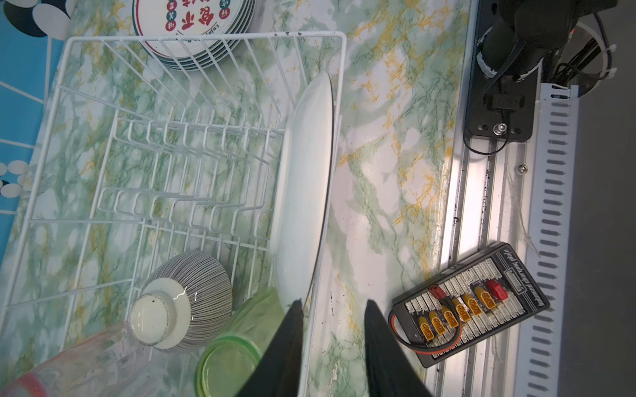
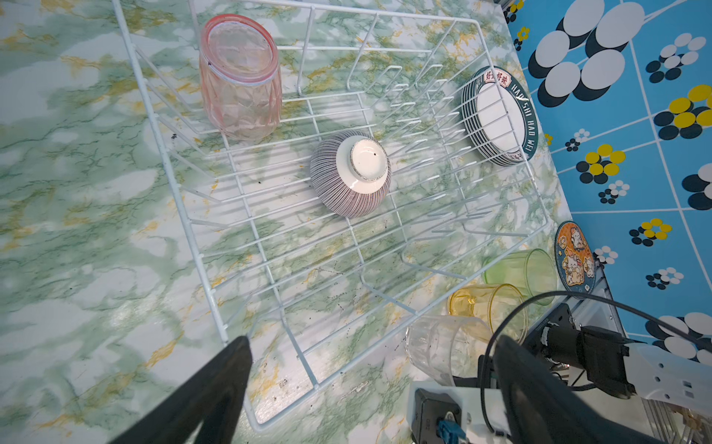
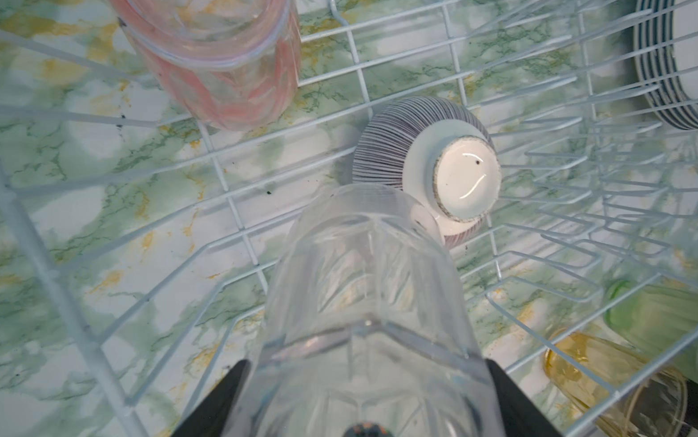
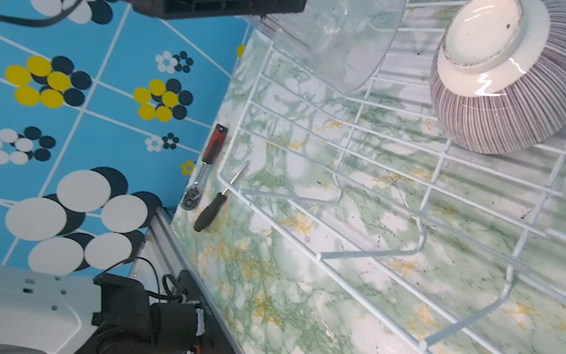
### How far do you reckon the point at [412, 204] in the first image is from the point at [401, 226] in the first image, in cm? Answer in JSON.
{"value_cm": 2.9}

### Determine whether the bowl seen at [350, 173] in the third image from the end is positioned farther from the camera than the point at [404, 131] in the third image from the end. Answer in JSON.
{"value": false}

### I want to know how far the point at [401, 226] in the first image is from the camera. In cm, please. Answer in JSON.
{"value_cm": 28.0}

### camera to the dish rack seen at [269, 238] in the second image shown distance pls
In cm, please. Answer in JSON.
{"value_cm": 31.1}

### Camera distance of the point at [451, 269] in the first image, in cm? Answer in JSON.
{"value_cm": 25.6}

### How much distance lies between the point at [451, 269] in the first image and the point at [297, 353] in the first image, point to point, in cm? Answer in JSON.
{"value_cm": 23.5}

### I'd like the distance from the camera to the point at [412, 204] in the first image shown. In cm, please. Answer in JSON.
{"value_cm": 28.1}

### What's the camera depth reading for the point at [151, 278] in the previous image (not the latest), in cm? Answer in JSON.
{"value_cm": 21.7}

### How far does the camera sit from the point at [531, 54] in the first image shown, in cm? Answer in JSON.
{"value_cm": 20.7}

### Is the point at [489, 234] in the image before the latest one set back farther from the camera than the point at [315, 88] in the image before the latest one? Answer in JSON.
{"value": true}

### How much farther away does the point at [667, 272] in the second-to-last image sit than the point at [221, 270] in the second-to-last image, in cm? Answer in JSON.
{"value_cm": 14.6}

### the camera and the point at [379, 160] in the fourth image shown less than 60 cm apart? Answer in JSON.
{"value": true}

